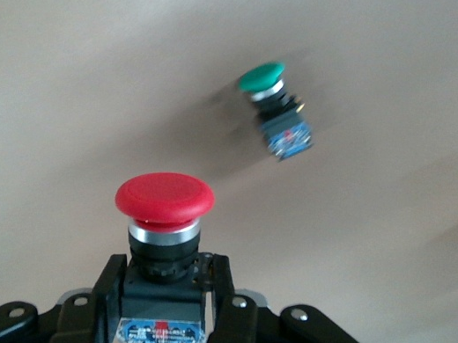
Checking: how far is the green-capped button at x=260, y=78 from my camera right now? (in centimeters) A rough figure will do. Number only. 27
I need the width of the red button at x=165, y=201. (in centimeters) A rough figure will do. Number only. 4
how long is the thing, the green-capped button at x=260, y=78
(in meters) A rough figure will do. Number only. 0.04
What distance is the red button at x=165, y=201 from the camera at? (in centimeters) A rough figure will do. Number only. 13
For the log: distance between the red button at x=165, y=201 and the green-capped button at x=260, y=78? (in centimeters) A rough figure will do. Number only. 17
